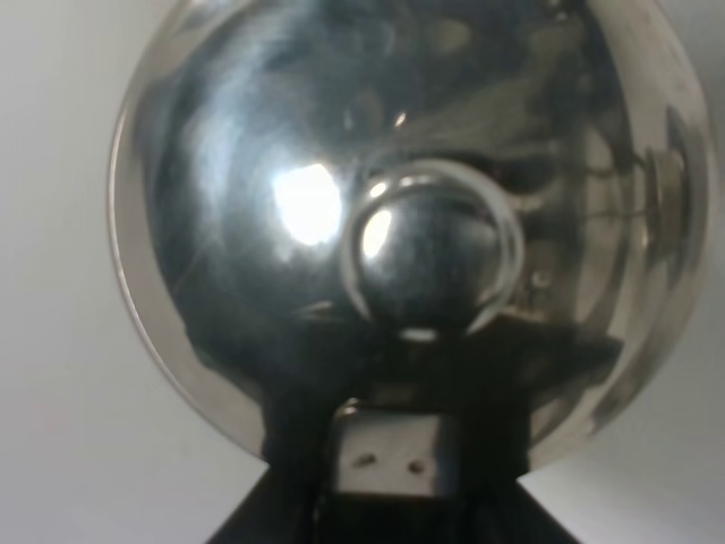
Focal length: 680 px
- So how far away from us is pixel (628,520) in this picture? (Unit: cm) Return JSON.
- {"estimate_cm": 20.1}
- distance camera pixel (1,520)
(Unit: cm) Return JSON.
- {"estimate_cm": 28.3}
- From pixel (282,476), how far is pixel (76,417)? (Unit: cm) Return JSON.
- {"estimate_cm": 20.5}
